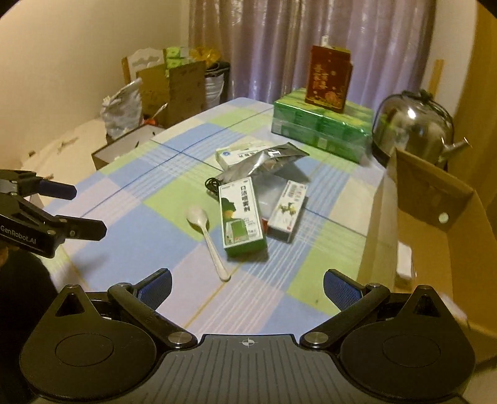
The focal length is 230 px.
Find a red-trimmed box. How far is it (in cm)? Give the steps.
Location: (287, 209)
Opposite edges: (276, 205), (300, 214)
Apparent span = sqrt((300 - 276)^2 + (214 - 205)^2) = 26 px
True span: about 4.1 cm
Distance from the camera = focal length * true span / apparent span = 230 * 4.1 / 26 = 36.3 cm
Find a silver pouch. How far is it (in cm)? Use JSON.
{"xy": [264, 161], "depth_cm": 40.9}
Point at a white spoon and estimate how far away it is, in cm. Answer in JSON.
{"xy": [206, 233], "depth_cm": 35.5}
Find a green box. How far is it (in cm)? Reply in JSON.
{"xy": [240, 216], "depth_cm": 33.1}
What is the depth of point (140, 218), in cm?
37.4
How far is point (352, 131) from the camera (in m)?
0.502
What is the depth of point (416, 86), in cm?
97.1
